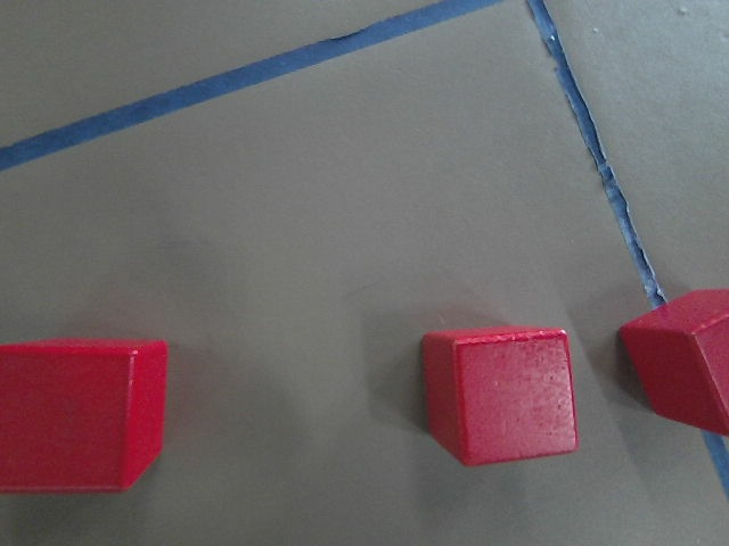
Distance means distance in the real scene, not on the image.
Distance (the spot at x=127, y=372, the spot at x=600, y=385)	22 cm
Distance (the spot at x=90, y=200, the spot at x=43, y=107)	5 cm
Distance (the spot at x=554, y=29, the spot at x=353, y=87)	11 cm
lens-to-spot at x=600, y=385 distance	27 cm
the spot at x=353, y=87 camera depth	26 cm
the spot at x=127, y=372 camera range	19 cm
closer: the spot at x=686, y=183 or the spot at x=43, y=107	The spot at x=43, y=107
